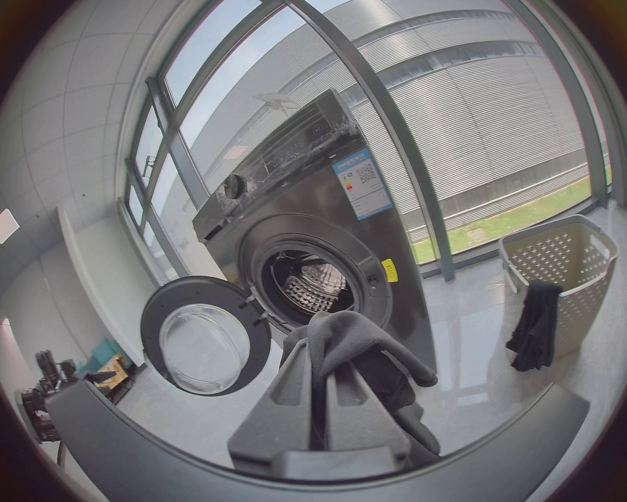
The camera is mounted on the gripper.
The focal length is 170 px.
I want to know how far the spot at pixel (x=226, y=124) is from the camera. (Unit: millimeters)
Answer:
985 mm.
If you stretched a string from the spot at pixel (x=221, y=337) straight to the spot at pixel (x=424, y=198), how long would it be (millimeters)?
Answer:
936 mm.
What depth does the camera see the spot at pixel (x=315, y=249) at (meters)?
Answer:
0.379 m.
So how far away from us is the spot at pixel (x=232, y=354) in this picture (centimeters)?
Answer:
42.6 cm.
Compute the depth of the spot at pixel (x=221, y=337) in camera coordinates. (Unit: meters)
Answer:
0.431 m.
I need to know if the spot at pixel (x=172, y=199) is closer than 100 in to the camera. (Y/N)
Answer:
Y.
